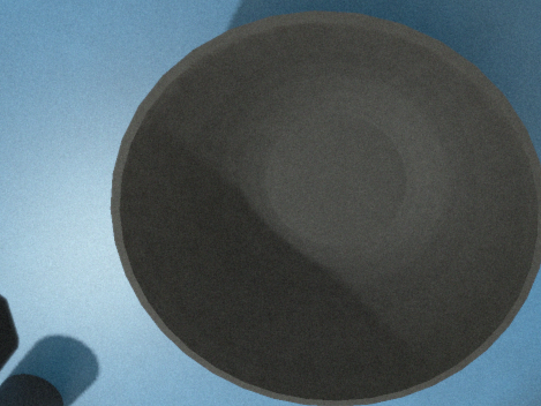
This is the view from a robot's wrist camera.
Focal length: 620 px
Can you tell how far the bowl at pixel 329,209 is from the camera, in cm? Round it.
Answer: 26
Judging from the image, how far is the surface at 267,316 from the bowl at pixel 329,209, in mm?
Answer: 51
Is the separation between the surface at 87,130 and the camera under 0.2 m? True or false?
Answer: False.
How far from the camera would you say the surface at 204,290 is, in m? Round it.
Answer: 0.25
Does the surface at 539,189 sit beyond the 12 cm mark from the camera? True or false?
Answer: True.
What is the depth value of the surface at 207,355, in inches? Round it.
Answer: 9
